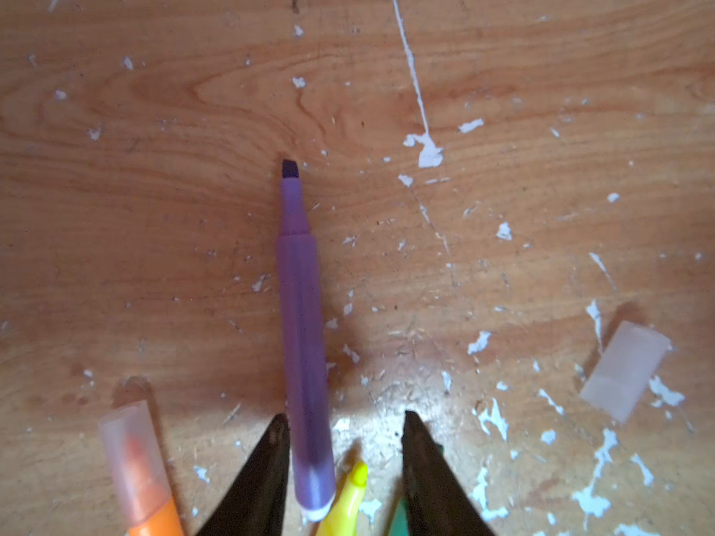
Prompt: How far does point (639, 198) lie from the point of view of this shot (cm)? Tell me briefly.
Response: 13.6 cm.

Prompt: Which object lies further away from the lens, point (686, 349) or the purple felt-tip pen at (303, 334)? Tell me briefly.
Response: Point (686, 349) is deeper.

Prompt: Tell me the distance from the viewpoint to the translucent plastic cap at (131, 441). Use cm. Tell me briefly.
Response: Approximately 10.6 cm.

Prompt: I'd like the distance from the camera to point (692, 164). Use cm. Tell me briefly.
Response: 13.8 cm.

